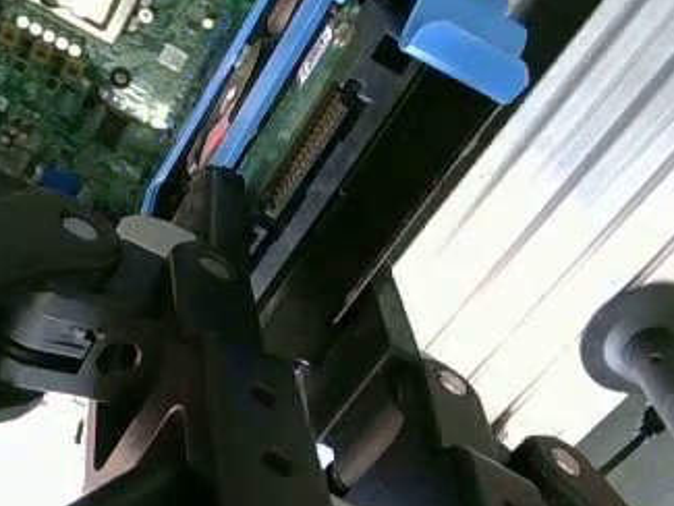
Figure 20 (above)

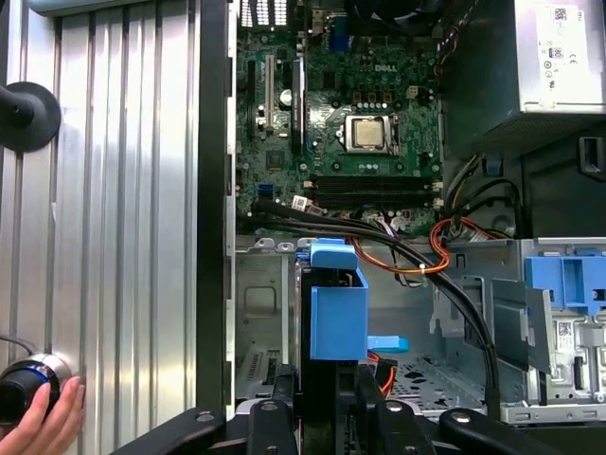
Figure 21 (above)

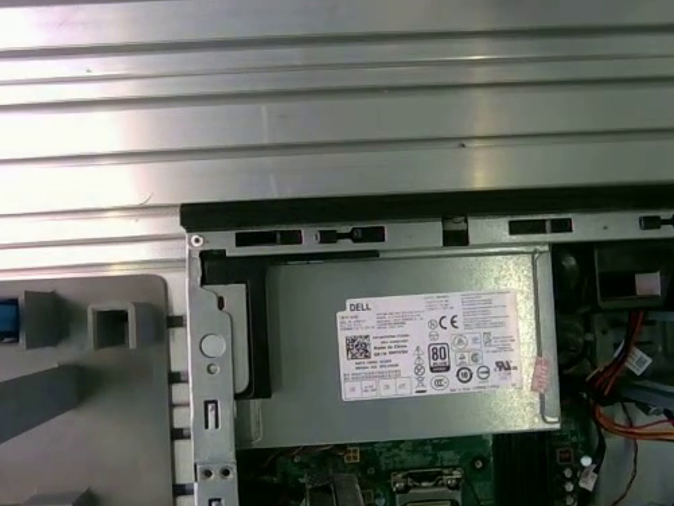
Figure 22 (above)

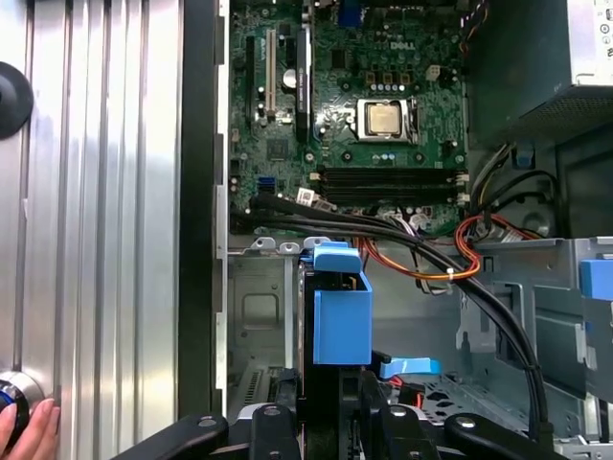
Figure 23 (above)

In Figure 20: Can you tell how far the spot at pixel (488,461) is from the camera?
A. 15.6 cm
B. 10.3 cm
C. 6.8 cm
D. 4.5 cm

B

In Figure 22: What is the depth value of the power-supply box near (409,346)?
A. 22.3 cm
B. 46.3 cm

A

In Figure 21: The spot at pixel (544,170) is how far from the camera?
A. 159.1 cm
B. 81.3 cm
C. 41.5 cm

C

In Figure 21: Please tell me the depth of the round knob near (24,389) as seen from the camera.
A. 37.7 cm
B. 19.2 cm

A

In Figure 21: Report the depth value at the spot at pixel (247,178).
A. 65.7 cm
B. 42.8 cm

B

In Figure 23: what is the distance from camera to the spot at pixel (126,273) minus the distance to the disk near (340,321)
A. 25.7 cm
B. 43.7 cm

A

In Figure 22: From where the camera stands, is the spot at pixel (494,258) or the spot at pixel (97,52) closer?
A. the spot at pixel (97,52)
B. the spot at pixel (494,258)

B

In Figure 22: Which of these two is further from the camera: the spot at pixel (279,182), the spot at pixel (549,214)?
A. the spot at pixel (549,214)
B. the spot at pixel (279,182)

B

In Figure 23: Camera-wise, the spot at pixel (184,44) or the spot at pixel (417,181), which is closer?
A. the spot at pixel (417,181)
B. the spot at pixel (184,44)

B

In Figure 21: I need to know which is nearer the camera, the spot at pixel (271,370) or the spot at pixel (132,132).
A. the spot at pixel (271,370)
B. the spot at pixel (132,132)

A

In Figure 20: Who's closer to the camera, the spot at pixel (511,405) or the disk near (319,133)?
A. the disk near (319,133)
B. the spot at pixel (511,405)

A

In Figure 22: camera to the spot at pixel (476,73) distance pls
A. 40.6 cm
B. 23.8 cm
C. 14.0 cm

A

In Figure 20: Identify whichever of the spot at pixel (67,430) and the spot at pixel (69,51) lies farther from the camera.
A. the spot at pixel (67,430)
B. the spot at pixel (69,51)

A

